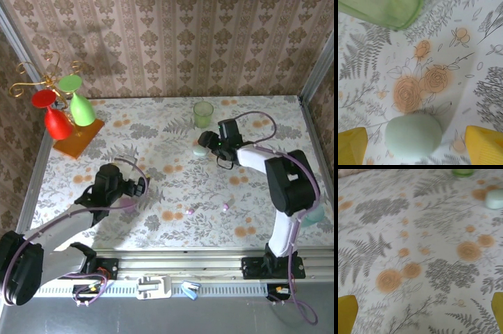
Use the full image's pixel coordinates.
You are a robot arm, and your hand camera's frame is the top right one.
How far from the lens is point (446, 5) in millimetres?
143

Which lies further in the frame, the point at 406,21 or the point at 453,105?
the point at 406,21

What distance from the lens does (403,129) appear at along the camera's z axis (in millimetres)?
128

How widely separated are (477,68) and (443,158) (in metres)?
0.093

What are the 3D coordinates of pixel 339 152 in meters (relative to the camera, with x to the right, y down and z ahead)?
(-0.037, 0.033, 0.060)

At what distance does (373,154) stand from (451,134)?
0.120 metres

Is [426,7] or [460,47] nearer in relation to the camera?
[460,47]

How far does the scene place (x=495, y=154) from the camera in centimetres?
6.3

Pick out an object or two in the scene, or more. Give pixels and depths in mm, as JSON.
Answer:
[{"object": "mint-green oval case", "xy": [413, 131], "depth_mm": 122}]

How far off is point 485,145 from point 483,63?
7.3cm

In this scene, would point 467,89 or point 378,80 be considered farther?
point 378,80

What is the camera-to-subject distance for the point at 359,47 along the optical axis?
0.222 metres

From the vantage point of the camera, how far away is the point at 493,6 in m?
0.119

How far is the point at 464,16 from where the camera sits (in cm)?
13.2

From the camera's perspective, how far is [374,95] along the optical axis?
0.192 metres

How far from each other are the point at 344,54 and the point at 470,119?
23.8 centimetres

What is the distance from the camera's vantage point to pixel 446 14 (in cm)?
14.2

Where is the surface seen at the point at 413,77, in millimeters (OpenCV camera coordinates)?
(-9, -6, 159)
